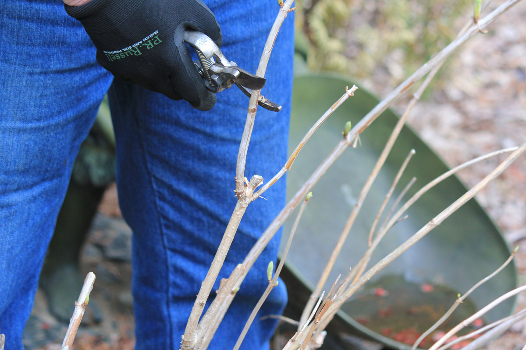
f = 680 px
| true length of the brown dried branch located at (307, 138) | 6 in. |
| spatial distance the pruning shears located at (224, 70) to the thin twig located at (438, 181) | 12 in. |
